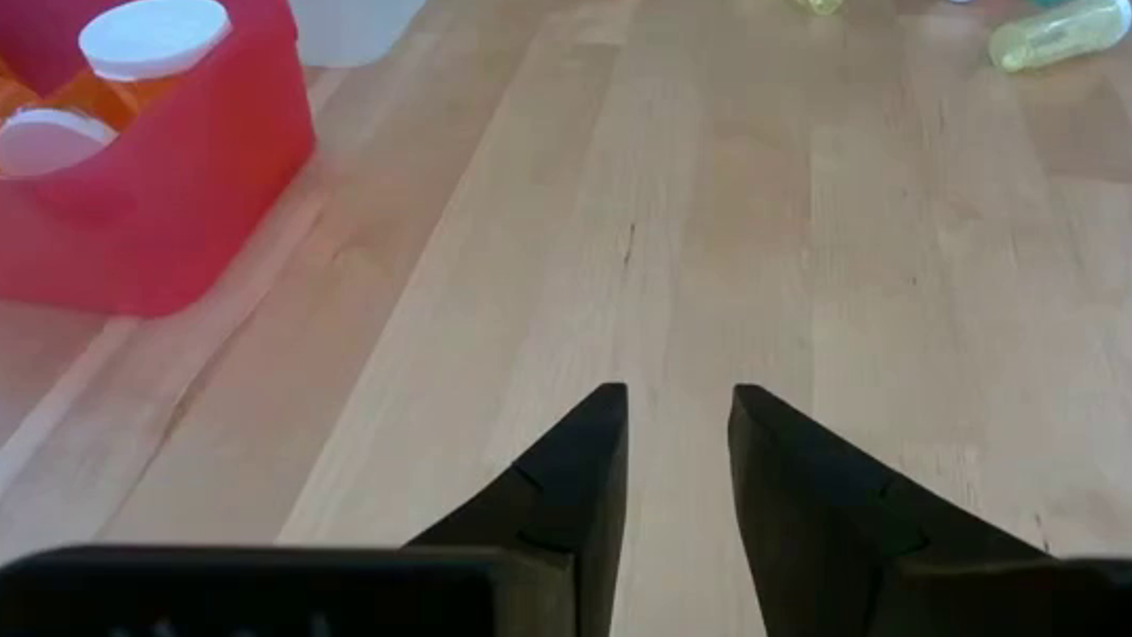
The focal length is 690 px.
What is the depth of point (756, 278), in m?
0.232
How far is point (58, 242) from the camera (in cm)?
19.3
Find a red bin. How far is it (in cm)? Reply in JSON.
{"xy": [111, 238], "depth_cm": 19.3}
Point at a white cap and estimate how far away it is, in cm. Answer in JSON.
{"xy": [149, 39], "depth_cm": 21.4}
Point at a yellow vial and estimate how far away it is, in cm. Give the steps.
Pixel: (1073, 30)
Opposite edges: (993, 58), (1131, 9)
Size in the image = √((1131 − 993)² + (58 − 9)²) = 146 px
Physical size ≈ 6.2 cm
Depth = focal length × physical size / size in the image = 690 × 6.2 / 146 = 29.3 cm
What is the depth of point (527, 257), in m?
0.239
